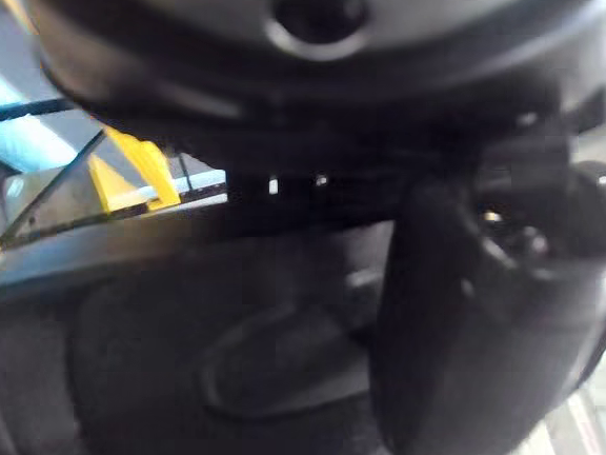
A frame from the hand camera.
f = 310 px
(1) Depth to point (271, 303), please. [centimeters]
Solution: Its depth is about 7.0 cm.
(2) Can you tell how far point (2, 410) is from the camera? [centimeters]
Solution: About 6.3 cm.
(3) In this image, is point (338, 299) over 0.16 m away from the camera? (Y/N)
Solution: N
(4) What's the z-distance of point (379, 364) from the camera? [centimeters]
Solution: Roughly 7.0 cm.
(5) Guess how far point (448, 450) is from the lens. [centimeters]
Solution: It's 6.4 cm away.
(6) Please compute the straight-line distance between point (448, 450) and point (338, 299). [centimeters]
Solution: 3.9 cm
